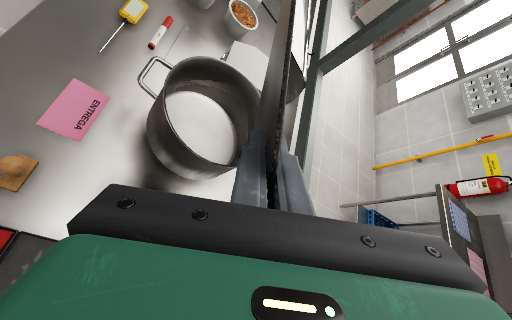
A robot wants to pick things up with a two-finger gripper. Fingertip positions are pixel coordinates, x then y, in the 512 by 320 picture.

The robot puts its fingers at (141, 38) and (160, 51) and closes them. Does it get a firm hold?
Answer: No

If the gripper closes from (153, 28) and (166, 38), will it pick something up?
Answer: Yes

